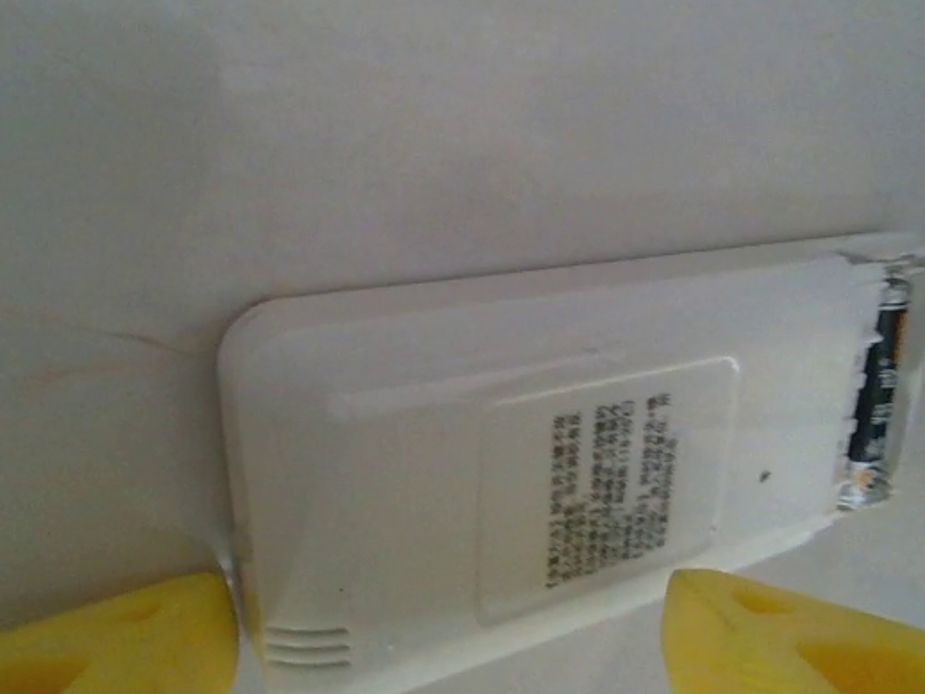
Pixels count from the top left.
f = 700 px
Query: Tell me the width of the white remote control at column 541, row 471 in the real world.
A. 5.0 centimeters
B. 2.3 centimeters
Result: A
